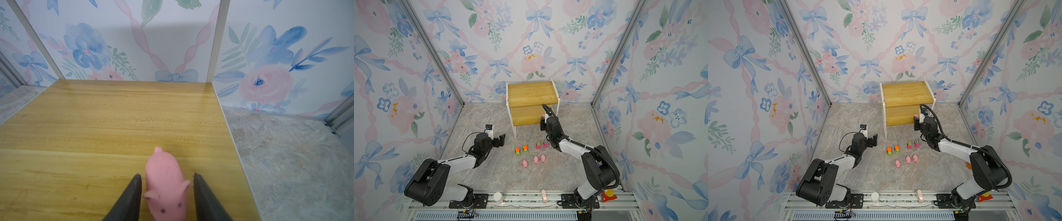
| the pink pig located at (165, 181) fingertip range | 0.012m |
